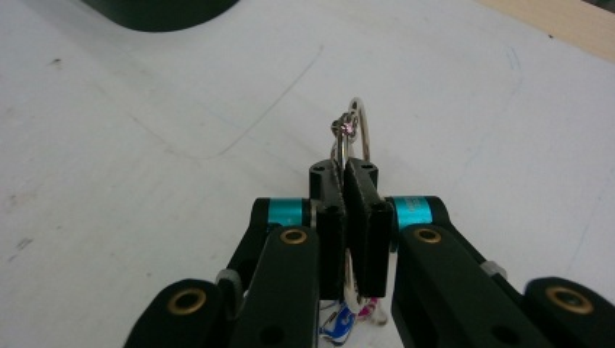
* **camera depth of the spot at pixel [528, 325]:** 5 cm
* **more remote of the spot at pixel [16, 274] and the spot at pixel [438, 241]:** The spot at pixel [16, 274]
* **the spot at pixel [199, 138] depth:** 21 cm
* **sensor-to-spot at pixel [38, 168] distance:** 21 cm
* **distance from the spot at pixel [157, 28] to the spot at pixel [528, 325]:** 29 cm
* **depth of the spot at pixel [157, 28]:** 25 cm
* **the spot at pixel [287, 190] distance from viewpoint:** 20 cm
